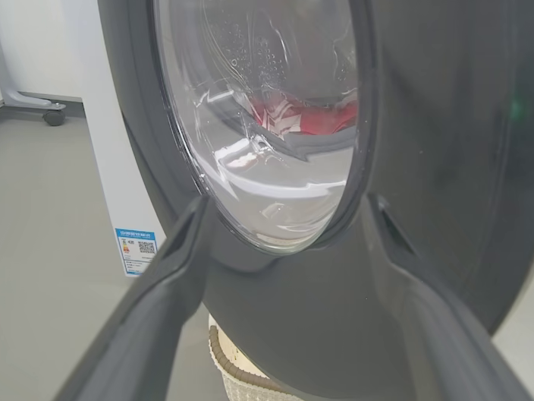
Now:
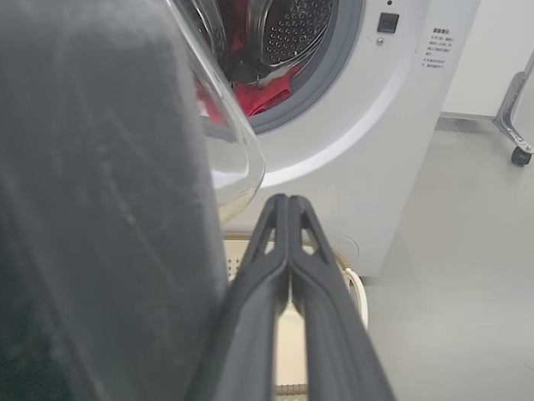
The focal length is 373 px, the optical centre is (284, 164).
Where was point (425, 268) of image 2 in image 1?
hidden
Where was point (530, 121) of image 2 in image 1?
out of view
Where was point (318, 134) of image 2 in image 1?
hidden
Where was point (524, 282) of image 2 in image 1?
out of view
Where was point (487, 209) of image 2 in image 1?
out of view
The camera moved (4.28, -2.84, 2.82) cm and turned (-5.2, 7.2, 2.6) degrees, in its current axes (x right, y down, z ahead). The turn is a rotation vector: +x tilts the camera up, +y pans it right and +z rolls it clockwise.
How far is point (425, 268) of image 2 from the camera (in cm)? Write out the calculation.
Match in image 1: hidden, so can't triangulate
Depth by eye ≈ 67.0 cm
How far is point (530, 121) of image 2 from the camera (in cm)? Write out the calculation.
Match in image 1: out of view, so can't triangulate
Depth by eye ≈ 122.2 cm
